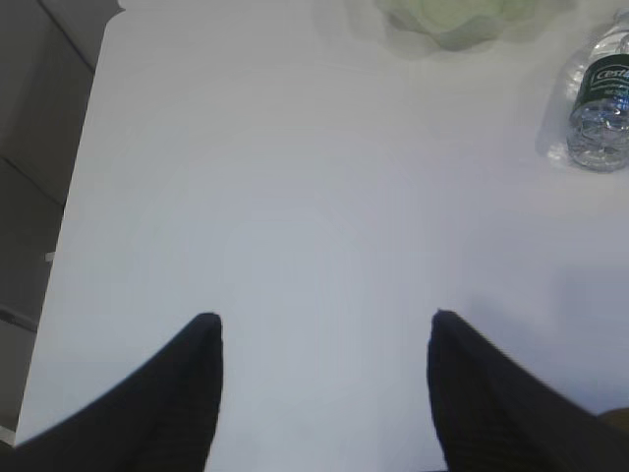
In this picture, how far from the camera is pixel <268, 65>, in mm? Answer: About 570mm
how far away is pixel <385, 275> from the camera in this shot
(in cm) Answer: About 41.1cm
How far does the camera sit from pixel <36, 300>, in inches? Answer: About 44.7in
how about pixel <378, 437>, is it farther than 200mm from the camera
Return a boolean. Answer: True
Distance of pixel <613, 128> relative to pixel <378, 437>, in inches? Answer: About 11.7in
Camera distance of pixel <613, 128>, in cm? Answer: About 38.1cm
